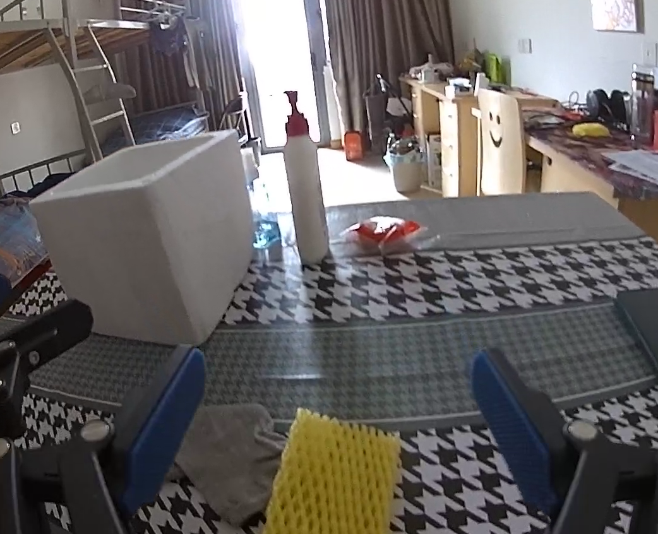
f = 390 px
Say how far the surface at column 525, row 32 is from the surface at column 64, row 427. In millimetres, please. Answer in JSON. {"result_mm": 2474}
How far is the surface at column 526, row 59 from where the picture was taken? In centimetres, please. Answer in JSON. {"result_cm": 179.4}
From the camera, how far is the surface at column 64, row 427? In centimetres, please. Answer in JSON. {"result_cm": 25.7}
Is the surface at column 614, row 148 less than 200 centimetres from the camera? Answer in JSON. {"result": true}
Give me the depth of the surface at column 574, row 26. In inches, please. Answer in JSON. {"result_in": 48.5}
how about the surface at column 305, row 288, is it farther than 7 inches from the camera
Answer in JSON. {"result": true}
